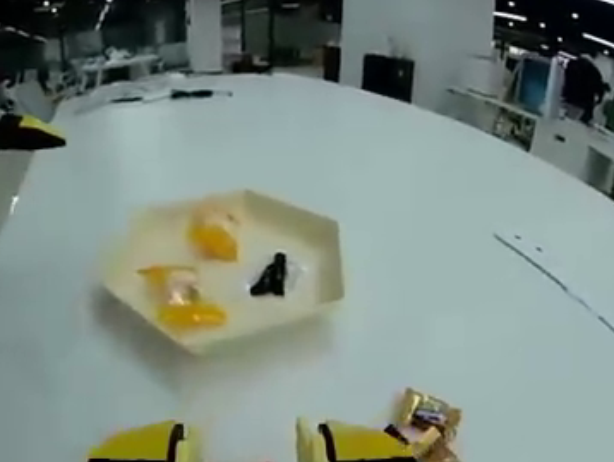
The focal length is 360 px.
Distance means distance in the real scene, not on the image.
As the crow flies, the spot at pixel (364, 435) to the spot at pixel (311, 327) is eighteen centimetres.
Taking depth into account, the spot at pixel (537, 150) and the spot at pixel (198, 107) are two hundred two centimetres apart.
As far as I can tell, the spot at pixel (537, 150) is one hundred ninety-three centimetres from the camera.
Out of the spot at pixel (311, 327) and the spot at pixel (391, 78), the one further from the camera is the spot at pixel (391, 78).
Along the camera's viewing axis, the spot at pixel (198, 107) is ninety-seven centimetres out.
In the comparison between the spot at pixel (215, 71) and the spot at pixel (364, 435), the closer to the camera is the spot at pixel (364, 435).
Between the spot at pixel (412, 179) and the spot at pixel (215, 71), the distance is five hundred ninety-five centimetres.
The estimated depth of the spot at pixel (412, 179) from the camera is fifty-seven centimetres.
